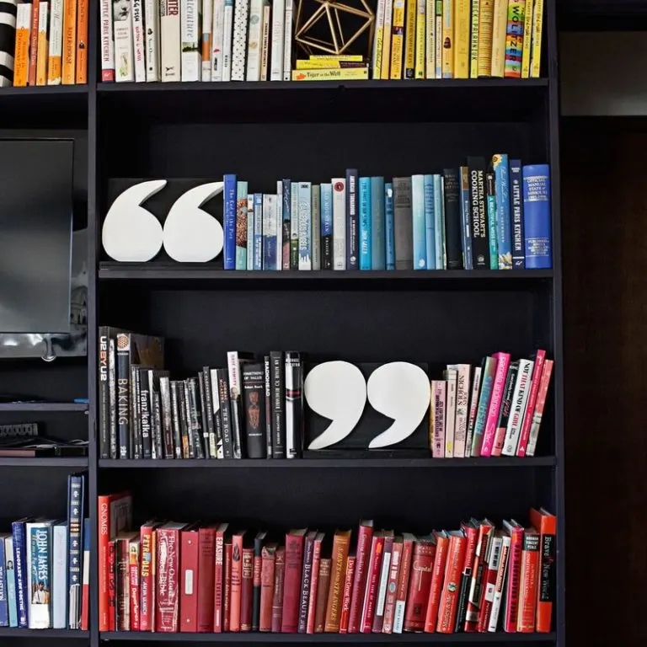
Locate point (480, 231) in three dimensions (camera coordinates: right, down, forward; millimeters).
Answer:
(360, -211, 1801)

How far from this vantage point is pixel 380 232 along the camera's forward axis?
6.00ft

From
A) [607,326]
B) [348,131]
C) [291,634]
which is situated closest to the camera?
[291,634]

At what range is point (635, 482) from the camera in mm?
2486

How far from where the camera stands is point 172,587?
1791 millimetres

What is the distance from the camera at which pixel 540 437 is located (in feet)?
6.07

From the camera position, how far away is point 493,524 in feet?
6.30

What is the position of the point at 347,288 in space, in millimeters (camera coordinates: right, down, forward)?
(62, -90, 2014)

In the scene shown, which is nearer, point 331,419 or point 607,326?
point 331,419

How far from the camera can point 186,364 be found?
2.08m

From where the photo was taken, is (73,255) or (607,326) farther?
(607,326)

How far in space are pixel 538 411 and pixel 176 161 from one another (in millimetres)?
1135

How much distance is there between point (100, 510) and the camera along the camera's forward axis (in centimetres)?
179

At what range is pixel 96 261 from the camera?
1831mm

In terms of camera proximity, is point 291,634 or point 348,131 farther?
point 348,131

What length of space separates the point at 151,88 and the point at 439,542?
1.24 m

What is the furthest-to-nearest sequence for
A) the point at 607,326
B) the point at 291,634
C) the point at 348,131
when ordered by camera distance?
the point at 607,326, the point at 348,131, the point at 291,634

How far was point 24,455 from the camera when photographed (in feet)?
6.00

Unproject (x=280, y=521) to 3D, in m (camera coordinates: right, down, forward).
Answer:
(-0.11, 0.52, 2.05)

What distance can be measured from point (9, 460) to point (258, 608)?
0.67 meters

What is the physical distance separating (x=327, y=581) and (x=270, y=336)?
0.64 metres

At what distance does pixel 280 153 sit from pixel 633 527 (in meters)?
1.60

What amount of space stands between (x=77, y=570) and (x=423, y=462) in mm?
831
